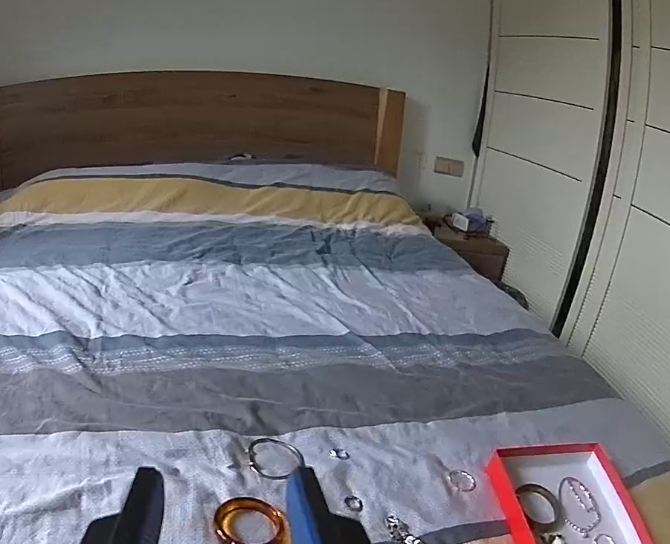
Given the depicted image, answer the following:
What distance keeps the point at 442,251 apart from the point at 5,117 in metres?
1.75

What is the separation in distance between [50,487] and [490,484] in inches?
21.32

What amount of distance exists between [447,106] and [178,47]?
4.165 ft

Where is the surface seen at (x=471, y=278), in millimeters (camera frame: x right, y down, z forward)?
(387, 6, 1252)

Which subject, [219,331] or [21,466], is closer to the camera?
[21,466]

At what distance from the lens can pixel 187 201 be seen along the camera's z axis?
4.681ft

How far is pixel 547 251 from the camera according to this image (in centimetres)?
182.3

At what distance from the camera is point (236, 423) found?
0.55m

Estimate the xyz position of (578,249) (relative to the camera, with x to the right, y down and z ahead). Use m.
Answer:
(0.988, -0.134, 1.661)

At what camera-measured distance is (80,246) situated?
105.0 centimetres

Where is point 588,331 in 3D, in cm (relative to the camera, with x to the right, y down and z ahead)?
(101.4, 17.7, 159.8)

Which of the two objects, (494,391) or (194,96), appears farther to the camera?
(194,96)

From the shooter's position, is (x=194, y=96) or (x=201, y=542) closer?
(x=201, y=542)

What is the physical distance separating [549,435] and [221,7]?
1.88 meters

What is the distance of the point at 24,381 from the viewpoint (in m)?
0.54

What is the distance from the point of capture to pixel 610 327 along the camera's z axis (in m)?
1.49

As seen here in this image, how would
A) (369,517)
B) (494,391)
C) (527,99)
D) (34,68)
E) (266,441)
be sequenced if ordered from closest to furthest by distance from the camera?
(369,517) → (266,441) → (494,391) → (34,68) → (527,99)

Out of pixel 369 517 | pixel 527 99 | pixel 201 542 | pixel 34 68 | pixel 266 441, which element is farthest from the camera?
pixel 527 99

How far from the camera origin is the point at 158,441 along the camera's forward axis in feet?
1.61

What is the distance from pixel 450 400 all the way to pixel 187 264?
0.66 meters

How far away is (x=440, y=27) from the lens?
198.3 centimetres

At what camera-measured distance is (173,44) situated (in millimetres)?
1655

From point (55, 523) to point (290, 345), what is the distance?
48.4cm
